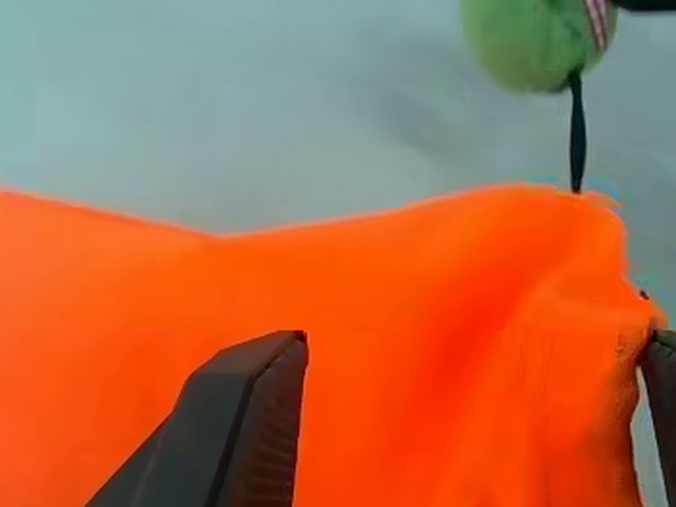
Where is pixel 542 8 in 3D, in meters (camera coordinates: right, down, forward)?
(0.060, -0.072, 0.221)

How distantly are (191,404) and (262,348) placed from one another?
16mm

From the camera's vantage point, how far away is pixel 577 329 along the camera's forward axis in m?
0.097

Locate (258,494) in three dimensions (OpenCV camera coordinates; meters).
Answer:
(-0.008, 0.024, 0.074)

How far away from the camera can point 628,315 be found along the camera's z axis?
0.095 metres

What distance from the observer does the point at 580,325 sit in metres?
0.097

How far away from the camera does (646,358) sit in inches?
3.63

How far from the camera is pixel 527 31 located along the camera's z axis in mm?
223

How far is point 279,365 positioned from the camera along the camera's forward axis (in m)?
0.088

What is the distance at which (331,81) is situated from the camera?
300 millimetres

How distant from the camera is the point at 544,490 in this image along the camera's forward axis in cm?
9.7

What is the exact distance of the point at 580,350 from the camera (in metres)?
0.096

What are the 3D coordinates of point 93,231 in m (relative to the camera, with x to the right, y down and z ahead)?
(-0.062, -0.005, 0.198)
